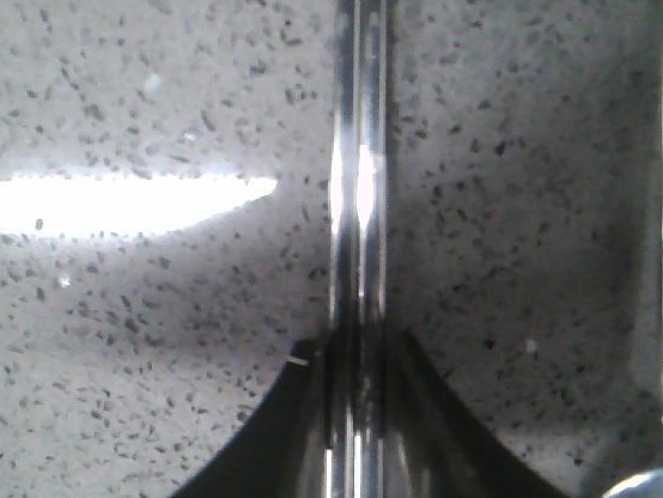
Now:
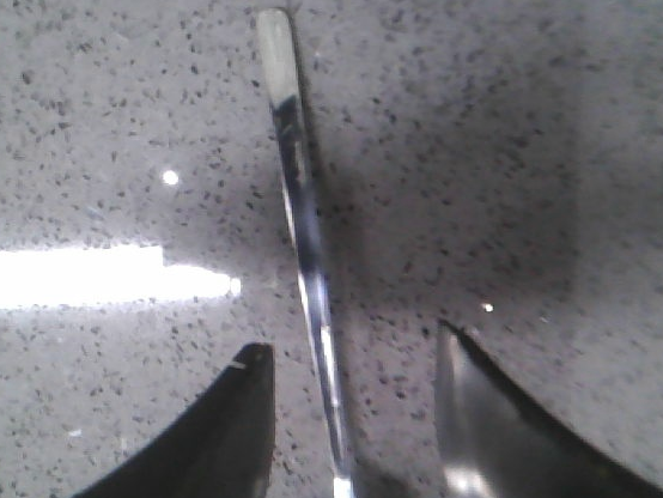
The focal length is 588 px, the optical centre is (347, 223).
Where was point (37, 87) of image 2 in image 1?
out of view
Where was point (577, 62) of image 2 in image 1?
out of view
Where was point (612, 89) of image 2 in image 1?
out of view
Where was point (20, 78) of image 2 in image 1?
out of view
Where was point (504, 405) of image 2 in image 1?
on the gripper
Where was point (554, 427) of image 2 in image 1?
on the gripper
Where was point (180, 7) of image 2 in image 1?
out of view
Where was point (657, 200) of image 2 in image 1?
out of view
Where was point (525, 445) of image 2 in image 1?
on the gripper
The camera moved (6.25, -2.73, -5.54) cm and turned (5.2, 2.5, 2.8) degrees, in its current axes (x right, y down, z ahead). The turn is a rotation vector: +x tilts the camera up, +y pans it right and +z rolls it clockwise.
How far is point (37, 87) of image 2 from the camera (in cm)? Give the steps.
Same point in image 1: out of view, so can't triangulate
Estimated depth ≈ 15.6 cm
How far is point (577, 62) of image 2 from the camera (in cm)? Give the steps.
Same point in image 1: out of view, so can't triangulate
Estimated depth ≈ 16.4 cm
